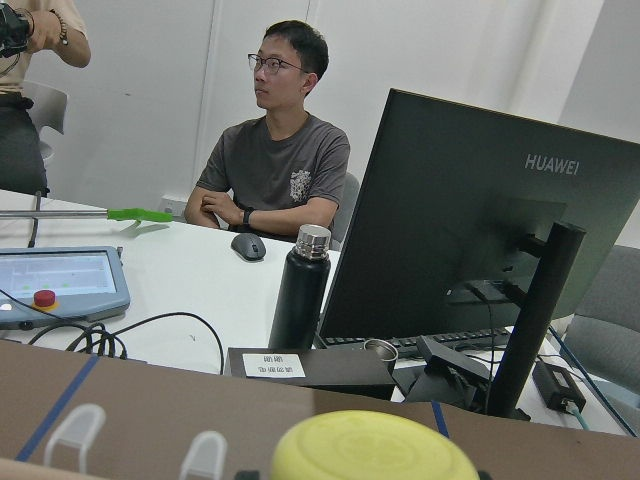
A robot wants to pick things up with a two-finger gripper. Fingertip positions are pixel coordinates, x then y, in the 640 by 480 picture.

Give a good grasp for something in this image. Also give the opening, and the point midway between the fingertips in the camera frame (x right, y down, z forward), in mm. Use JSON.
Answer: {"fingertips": [[46, 451], [119, 470]], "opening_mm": 42, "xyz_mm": [-131, 123, 254]}

